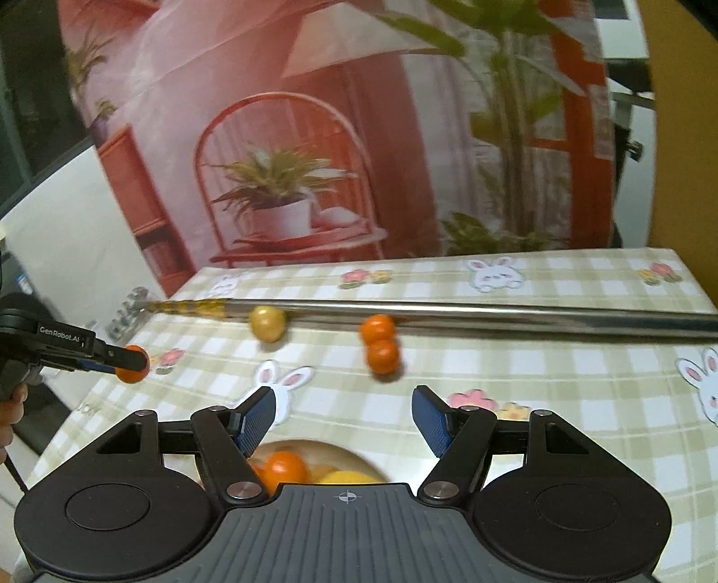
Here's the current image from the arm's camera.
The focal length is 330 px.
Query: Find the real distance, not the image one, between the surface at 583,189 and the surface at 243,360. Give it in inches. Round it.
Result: 26 inches
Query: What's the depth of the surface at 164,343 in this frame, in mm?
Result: 494 millimeters
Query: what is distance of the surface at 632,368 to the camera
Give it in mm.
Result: 233 millimeters
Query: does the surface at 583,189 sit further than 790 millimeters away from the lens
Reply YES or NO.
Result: NO
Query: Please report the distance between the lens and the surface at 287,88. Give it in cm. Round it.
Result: 53 centimeters
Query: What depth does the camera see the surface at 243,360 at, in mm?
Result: 407 millimeters
